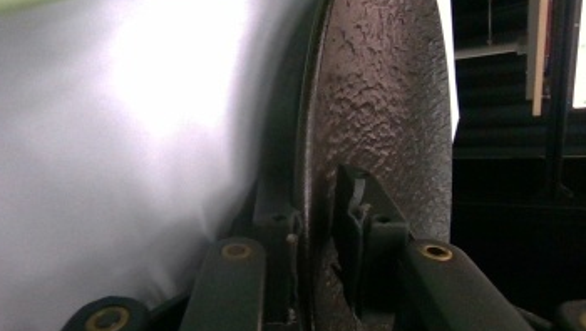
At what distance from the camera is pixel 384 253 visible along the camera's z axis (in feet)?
0.255

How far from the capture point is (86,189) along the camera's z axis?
2.53 inches

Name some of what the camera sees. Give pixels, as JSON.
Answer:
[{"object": "rough-textured plate", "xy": [375, 121]}]

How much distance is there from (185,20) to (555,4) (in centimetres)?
162.1

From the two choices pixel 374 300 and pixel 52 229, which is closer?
pixel 52 229

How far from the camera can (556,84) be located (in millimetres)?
1366

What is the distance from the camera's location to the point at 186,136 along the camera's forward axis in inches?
3.33

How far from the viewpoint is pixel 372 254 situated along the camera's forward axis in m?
0.078

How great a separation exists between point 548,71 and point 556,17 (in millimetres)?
181

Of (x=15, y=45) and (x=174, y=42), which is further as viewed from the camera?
(x=174, y=42)

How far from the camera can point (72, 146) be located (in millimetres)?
61

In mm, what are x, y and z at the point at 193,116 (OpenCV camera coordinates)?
(-24, -12, 86)

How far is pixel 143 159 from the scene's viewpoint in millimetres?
75

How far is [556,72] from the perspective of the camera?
1.366 meters

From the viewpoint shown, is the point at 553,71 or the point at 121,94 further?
the point at 553,71

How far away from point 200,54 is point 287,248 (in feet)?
0.158

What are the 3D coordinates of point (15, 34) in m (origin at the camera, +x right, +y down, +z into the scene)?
(-0.039, -0.018, 0.050)
